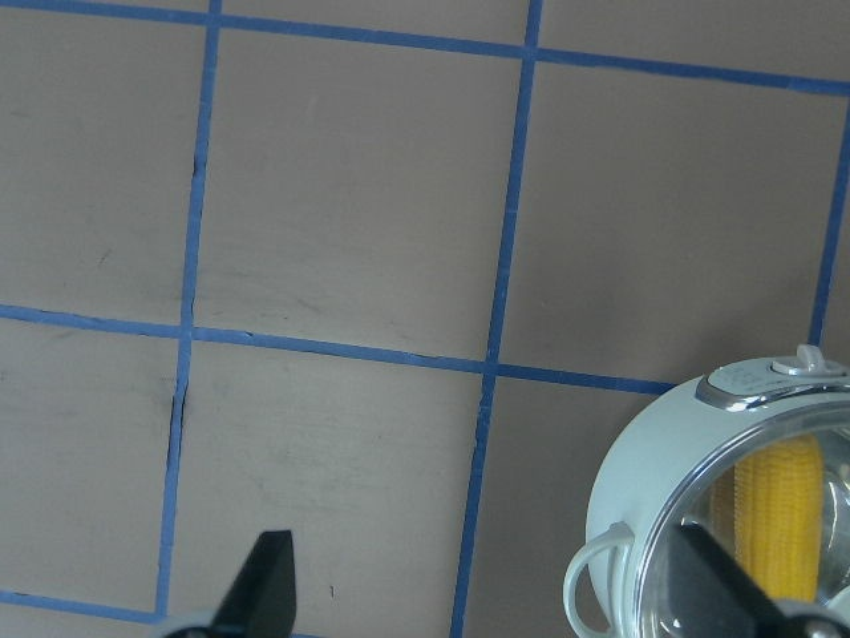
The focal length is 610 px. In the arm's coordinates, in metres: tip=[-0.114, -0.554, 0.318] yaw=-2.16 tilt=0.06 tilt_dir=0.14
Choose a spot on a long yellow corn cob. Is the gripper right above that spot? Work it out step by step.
Long yellow corn cob: pixel (777, 479)
Going straight down, the gripper lands at: (462, 371)
Error right in the picture ≈ 0.194 m
Error up in the picture ≈ -0.055 m
Picture right, in the arm's axes = (cos(yaw), sin(yaw)) = (cos(-2.16), sin(-2.16)) = (-0.556, -0.831)
Picture up, in the arm's axes = (-sin(yaw), cos(yaw)) = (0.831, -0.556)
Move = error right × picture right + error up × picture up = 0.194 × (-0.556, -0.831) + (-0.055) × (0.831, -0.556) = (-0.154, -0.131) m
Target = tip + move = (-0.114, -0.554) + (-0.154, -0.131) = (-0.268, -0.685) m
Length of the move = √((-0.154)² + (-0.131)²) = 0.202 m
Lined up (within 0.02 m)? 0.202 ≥ 0.02, so no
